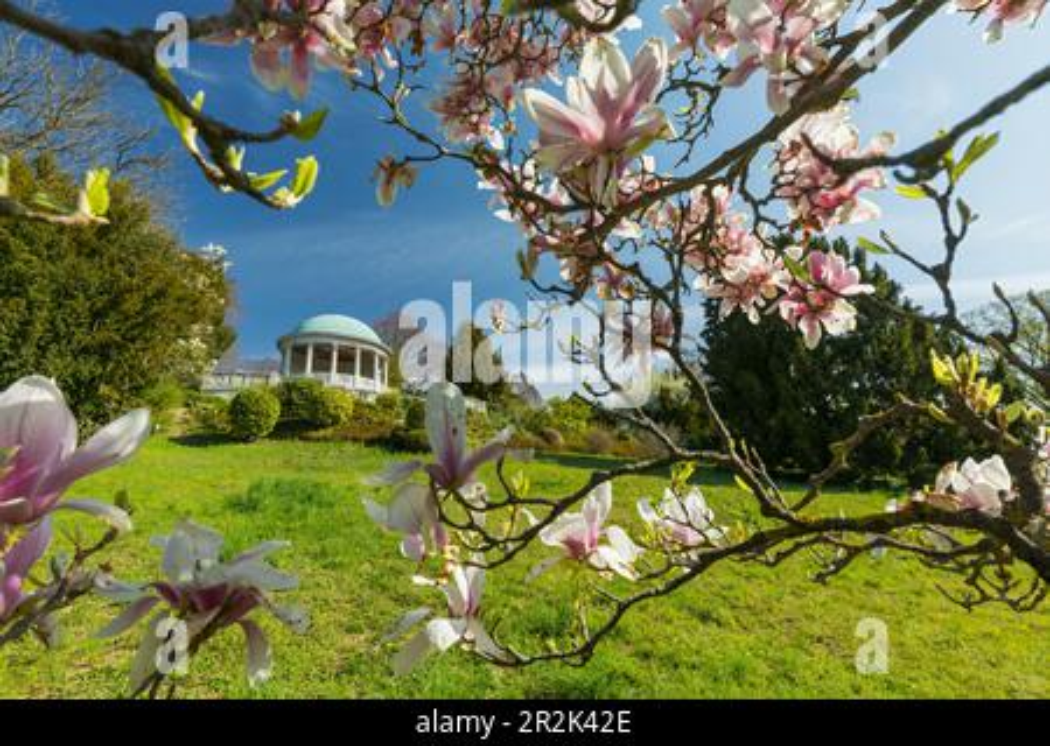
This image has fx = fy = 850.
Q: Depth to the magnolia blossom at (204,597), please. Tell me briefly.
A: 64.0 cm.
Q: Depth to the white magnolia flower at (449,623), please. Tell me briefly.
A: 67.7 cm.
Q: i wonder if the magnolia blossom at (204,597) is wider than 6 cm
(yes/no)
A: Yes.
Q: What's the as-the-crow-flies distance from the magnolia blossom at (204,597) to the white magnolia flower at (449,623)? Answer in a sentence.
A: It's about 18.7 cm.
